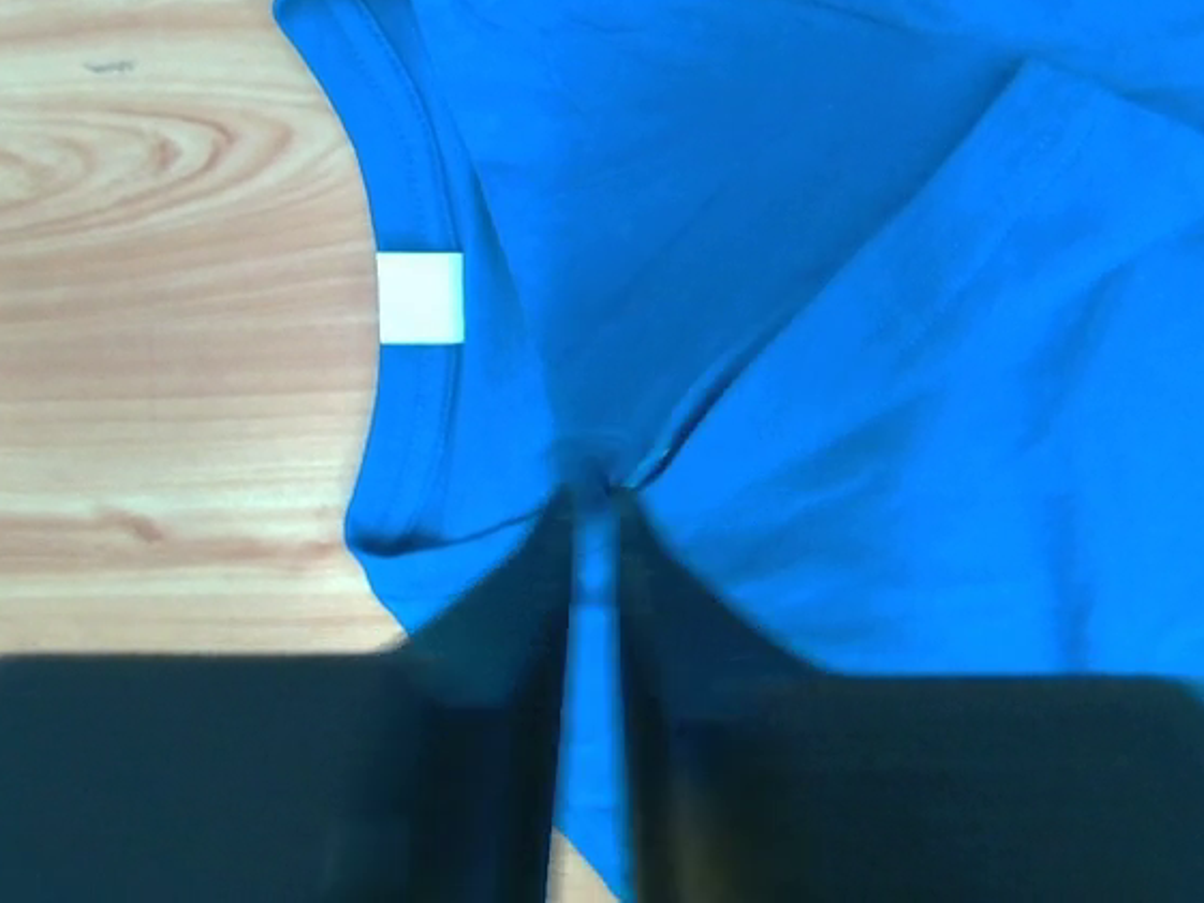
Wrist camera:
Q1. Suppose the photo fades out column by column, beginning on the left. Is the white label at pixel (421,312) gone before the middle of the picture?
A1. yes

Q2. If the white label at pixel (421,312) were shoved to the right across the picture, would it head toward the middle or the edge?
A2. the middle

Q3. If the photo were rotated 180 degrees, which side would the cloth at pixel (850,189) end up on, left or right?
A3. left

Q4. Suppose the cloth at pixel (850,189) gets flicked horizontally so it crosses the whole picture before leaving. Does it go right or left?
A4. left

